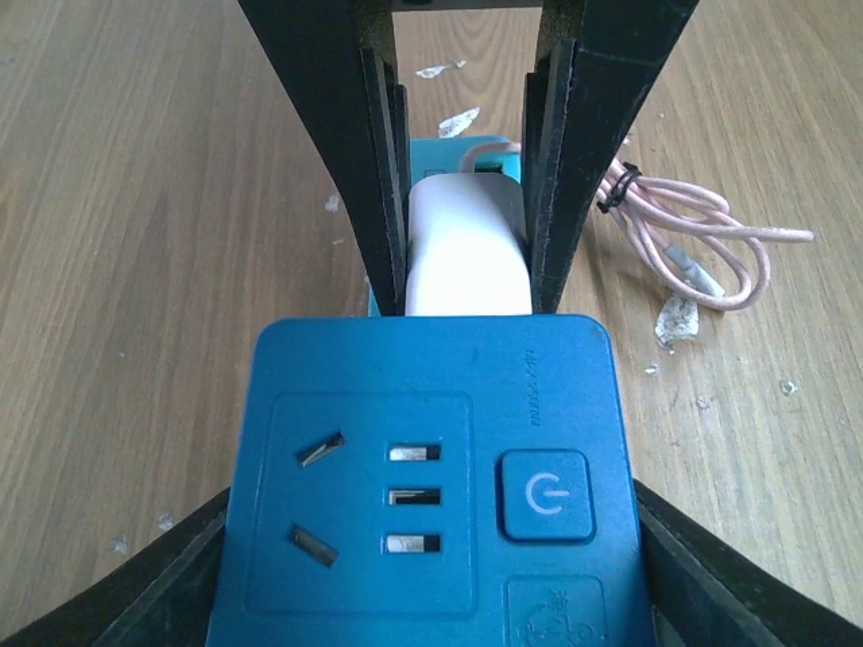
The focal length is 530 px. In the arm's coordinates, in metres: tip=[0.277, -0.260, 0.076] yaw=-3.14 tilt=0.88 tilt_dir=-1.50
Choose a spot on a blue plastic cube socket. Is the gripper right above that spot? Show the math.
Blue plastic cube socket: at (432, 472)
Going straight down, the gripper lands at: (433, 518)
Offset right in the image ≈ 0.002 m
Offset up in the image ≈ 0.004 m
Image right, in the arm's axes = (cos(yaw), sin(yaw)) = (cos(-3.14), sin(-3.14)) = (-1.000, -0.002)
Image up, in the arm's axes = (-sin(yaw), cos(yaw)) = (0.002, -1.000)
Move = offset right × image right + offset up × image up = 0.002 × (-1.000, -0.002) + 0.004 × (0.002, -1.000) = (-0.002, -0.004) m
New position = tip + move = (0.277, -0.260) + (-0.002, -0.004) = (0.275, -0.264) m
Length of the move = √((-0.002)² + (-0.004)²) = 0.004 m
Lined up (within 0.02 m)? 0.004 < 0.02, so yes
